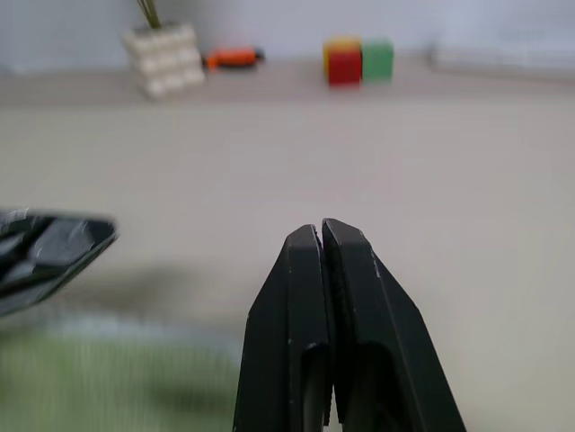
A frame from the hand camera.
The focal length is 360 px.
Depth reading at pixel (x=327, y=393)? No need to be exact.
Approx. 6cm.
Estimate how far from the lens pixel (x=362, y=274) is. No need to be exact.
Approx. 7cm.
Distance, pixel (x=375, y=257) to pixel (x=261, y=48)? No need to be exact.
Approx. 58cm.
